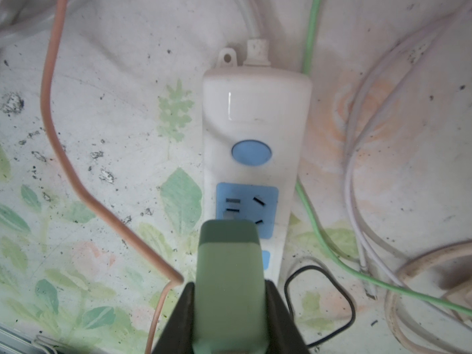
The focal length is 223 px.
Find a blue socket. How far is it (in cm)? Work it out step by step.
Location: (247, 208)
Opposite edges: (216, 208), (275, 213)
Size in the image = √((275 − 216)² + (213 − 208)²) = 59 px
Actual size ≈ 3.4 cm
Depth = focal length × actual size / size in the image = 223 × 3.4 / 59 = 12.9 cm
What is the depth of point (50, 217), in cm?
17.9
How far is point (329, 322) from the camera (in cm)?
20.2
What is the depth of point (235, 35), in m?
0.119
